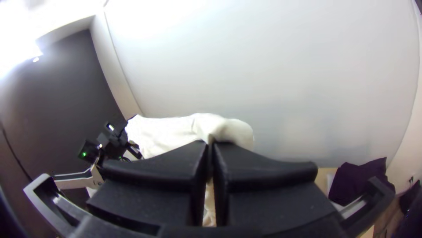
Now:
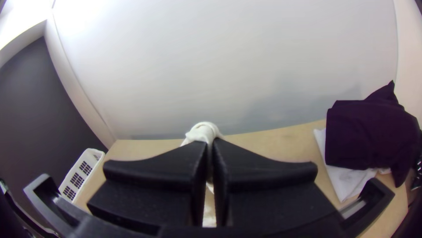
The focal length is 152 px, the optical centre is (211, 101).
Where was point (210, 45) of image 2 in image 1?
[273, 100]
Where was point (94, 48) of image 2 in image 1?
[158, 65]
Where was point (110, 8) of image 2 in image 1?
[183, 37]
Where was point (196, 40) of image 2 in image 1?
[263, 93]
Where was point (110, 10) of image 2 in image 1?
[182, 39]
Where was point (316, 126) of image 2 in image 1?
[329, 172]
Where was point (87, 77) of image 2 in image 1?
[142, 86]
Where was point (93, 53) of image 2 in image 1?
[155, 69]
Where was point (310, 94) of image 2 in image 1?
[333, 145]
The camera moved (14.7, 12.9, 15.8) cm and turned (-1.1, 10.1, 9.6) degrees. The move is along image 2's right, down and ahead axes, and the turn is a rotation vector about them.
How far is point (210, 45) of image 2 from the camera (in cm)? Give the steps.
In image 1: (273, 100)
Lens distortion: too large to triangulate
Estimated depth: about 46.0 cm
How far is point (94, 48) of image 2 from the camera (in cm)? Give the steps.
In image 1: (158, 65)
Lens distortion: too large to triangulate
Estimated depth: about 59.7 cm
